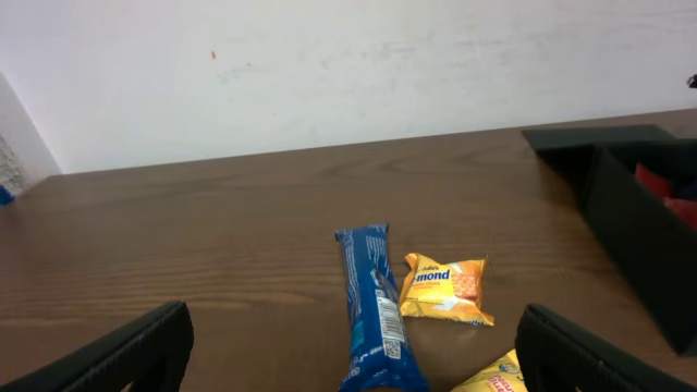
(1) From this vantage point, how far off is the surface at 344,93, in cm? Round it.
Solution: About 57 cm
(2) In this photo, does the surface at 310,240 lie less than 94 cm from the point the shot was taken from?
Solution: Yes
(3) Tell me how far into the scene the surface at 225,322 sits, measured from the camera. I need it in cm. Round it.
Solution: About 31 cm
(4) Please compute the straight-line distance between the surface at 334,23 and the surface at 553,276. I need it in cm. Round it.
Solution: About 44 cm
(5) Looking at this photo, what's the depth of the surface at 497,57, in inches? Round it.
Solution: About 21 in
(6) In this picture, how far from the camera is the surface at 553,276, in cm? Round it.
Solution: About 32 cm
